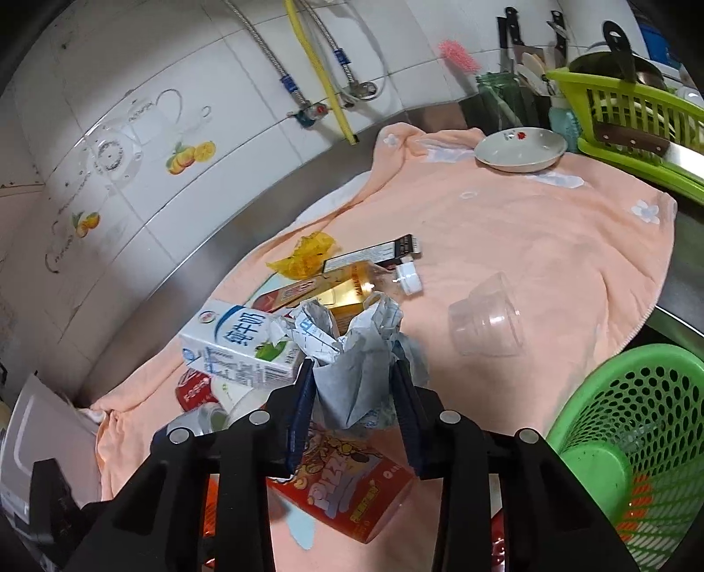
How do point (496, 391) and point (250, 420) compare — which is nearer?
point (250, 420)

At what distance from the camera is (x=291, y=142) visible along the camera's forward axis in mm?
479

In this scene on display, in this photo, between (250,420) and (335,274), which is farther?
(335,274)

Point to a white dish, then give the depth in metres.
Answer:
(519, 150), 0.379 metres

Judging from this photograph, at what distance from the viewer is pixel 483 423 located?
0.164 metres

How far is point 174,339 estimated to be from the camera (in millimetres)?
447

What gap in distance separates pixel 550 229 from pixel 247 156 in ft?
1.691

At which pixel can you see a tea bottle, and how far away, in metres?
(352, 286), 0.242 metres

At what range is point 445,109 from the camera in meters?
0.470

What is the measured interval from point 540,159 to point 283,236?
48.9 centimetres

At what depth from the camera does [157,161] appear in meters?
0.353

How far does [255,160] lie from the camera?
45.8 centimetres

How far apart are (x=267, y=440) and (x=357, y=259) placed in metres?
0.290

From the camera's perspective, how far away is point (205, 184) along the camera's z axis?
424mm

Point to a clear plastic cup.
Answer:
[489, 326]

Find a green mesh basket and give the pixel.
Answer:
(651, 423)

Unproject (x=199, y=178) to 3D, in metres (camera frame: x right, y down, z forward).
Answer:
(-0.284, -0.226, 0.413)

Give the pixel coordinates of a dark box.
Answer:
[379,255]

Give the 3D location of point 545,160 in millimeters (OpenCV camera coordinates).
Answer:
(316, -226, 312)

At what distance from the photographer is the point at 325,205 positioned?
49.4 cm

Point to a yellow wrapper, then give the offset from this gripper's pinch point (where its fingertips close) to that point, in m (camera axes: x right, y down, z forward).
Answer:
[308,253], offset (-0.062, -0.102, 0.251)

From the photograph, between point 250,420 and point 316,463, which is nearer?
point 250,420
